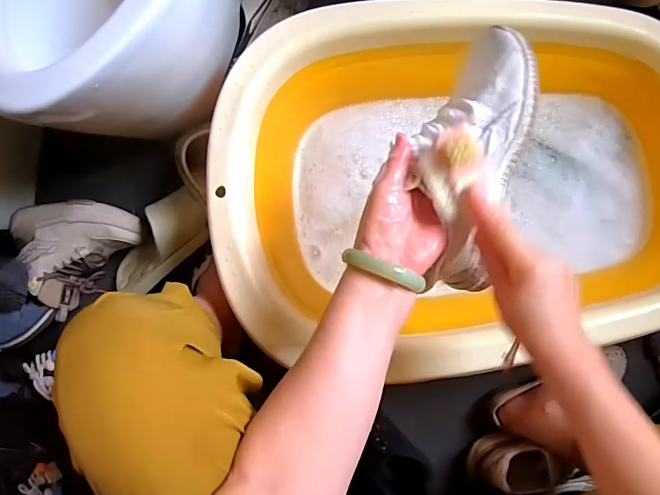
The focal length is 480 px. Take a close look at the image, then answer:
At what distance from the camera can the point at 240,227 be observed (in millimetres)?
563

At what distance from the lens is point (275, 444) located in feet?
1.054

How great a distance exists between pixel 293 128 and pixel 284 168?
0.058m

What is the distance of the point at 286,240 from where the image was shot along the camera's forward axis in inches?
25.68

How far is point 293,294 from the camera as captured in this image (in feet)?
1.887

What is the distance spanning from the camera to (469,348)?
1.690 feet

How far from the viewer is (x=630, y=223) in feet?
2.239

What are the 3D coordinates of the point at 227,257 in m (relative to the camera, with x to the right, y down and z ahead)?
(-0.119, 0.012, 0.546)

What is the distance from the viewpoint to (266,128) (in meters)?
0.629

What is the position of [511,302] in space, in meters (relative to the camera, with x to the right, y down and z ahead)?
(0.149, 0.046, 0.376)

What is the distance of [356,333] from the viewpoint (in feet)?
1.199

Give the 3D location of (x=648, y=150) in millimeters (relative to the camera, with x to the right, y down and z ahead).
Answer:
(527, -168, 667)

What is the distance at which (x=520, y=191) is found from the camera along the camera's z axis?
0.685 metres
